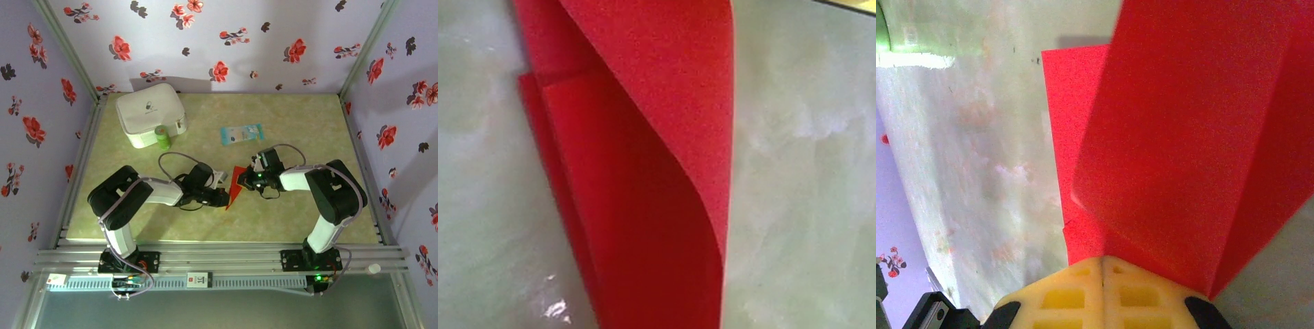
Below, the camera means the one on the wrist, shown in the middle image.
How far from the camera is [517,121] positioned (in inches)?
3.10

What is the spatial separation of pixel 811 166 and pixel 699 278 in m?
0.045

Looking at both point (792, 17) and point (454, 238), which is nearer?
point (454, 238)

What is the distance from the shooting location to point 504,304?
77 millimetres

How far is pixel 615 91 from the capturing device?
8.7 centimetres

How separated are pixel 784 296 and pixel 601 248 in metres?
0.050

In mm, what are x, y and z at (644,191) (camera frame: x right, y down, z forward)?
(-2, 4, 89)

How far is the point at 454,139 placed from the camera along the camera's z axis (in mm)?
73

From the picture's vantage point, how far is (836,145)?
0.130 m

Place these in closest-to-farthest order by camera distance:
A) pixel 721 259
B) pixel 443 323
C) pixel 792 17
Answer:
pixel 443 323
pixel 721 259
pixel 792 17

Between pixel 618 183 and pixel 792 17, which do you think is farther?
pixel 792 17

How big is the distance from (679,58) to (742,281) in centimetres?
4.6

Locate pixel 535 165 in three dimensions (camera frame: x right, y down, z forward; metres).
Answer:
(-0.017, 0.000, 0.080)

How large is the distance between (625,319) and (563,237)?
0.057ft

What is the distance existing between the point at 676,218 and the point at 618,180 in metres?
0.013

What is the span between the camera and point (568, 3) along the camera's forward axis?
81 mm

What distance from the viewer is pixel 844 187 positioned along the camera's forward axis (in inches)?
5.21

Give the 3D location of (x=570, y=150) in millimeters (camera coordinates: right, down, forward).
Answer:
(-13, -2, 82)

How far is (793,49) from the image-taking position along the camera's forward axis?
12.0cm

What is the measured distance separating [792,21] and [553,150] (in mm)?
66

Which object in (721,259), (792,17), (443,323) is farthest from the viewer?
(792,17)

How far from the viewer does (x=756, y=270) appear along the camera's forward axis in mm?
110
